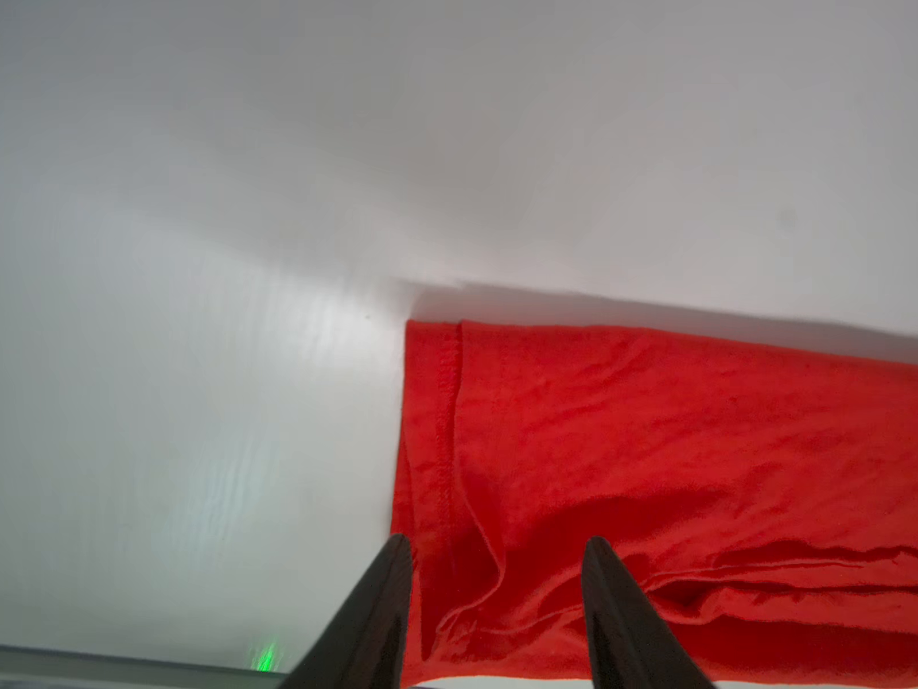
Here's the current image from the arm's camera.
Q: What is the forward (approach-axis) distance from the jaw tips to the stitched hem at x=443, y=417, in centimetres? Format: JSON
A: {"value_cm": 5.5}
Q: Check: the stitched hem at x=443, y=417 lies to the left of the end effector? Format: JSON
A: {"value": true}
